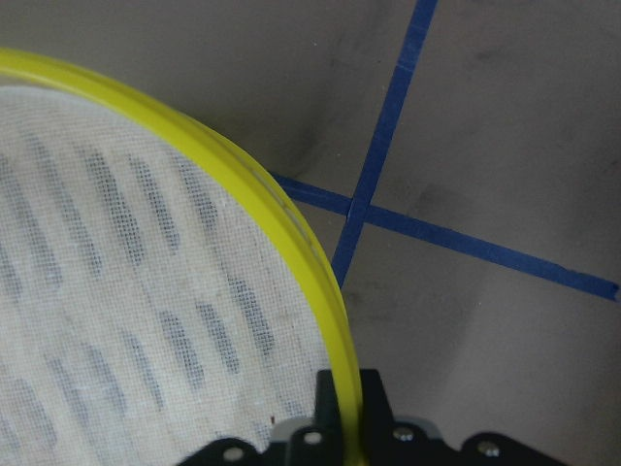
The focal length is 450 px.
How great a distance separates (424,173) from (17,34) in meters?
0.219

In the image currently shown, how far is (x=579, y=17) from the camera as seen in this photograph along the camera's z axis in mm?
227

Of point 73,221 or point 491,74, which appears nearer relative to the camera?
point 73,221

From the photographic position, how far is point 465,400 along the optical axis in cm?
25.6

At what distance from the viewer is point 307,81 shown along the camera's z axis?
229 mm

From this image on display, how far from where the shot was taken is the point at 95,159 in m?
0.136

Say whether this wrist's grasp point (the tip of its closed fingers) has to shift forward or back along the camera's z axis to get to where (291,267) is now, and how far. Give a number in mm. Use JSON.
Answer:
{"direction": "back", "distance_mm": 47}

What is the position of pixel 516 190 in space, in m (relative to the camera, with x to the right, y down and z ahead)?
(0.107, -0.021, 0.239)

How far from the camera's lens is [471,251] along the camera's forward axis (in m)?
0.244

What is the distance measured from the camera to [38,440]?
0.155 m

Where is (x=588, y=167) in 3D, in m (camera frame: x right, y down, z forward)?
(0.145, -0.033, 0.238)

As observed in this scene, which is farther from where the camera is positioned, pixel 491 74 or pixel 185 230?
pixel 491 74

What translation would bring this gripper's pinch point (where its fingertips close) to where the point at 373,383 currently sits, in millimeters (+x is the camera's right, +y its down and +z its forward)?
(8, -10, -15)

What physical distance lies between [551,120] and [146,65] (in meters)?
0.211

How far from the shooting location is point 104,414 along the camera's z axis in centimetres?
15.5

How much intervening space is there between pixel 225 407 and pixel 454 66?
193 millimetres

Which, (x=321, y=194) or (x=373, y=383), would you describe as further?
(x=321, y=194)

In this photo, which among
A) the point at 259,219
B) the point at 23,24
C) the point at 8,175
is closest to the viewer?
the point at 259,219

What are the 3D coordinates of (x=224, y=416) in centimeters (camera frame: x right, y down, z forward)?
(-3.2, 6.5, 15.6)

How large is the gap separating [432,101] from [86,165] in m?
0.168

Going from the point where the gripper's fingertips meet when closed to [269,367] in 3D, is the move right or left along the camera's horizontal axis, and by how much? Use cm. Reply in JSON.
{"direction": "left", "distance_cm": 2.7}

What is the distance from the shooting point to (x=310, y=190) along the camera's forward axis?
0.237 m

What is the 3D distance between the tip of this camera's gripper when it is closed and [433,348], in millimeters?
107

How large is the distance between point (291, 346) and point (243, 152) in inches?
4.36

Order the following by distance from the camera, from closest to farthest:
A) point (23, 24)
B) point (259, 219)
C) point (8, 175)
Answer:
point (259, 219) → point (8, 175) → point (23, 24)

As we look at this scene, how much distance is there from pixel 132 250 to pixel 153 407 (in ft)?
0.182

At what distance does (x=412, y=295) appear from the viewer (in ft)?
0.808
